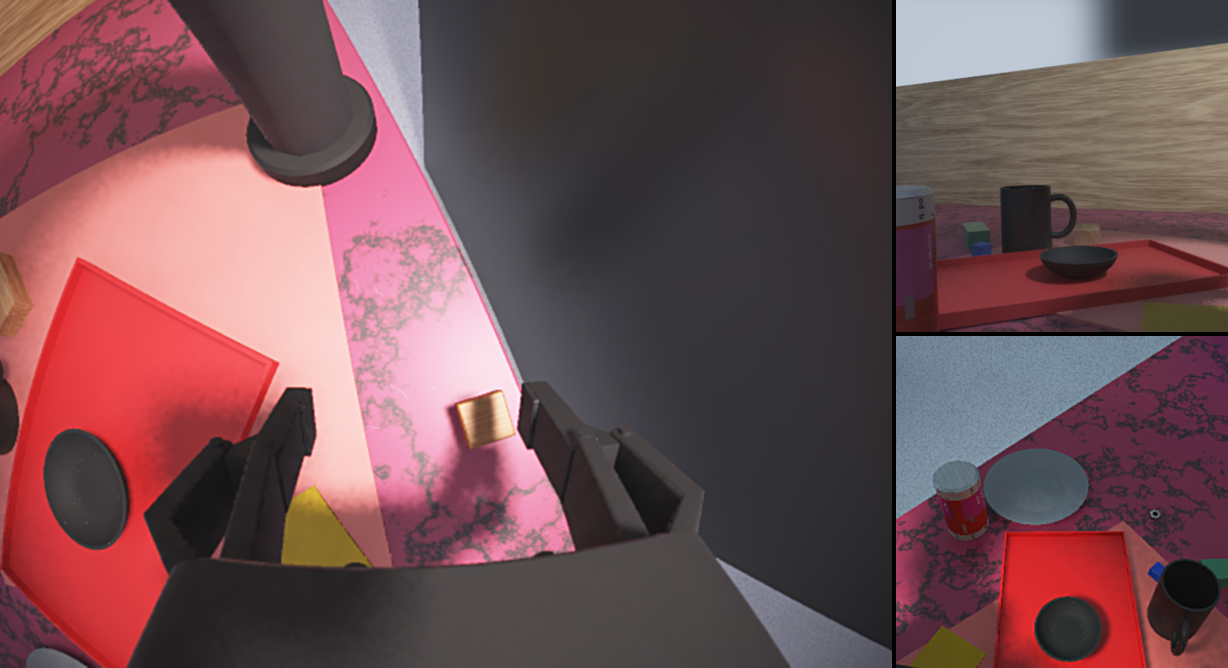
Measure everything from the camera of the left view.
### Looking at the image, how far left or right of the fingertips is the tray? Reply in plain English.
Estimate: 6.8 inches to the left.

### Looking at the image, how far left or right of the fingertips is the bowl at (x=85, y=488)? Reply in plain English.
Estimate: 9.4 inches to the left.

### Looking at the image, how far left or right of the fingertips is the block at (x=485, y=419)? Reply in plain English.
Estimate: 1.6 inches to the right.

### What is the depth gap between the gripper fingertips and the bowl at (x=85, y=488), along the approach direction only? Reply in plain English.
Around 2.1 inches to go.

### To line the tool tip up with the tray, do you move up or down in the image? Reply in plain English.
Should be down.

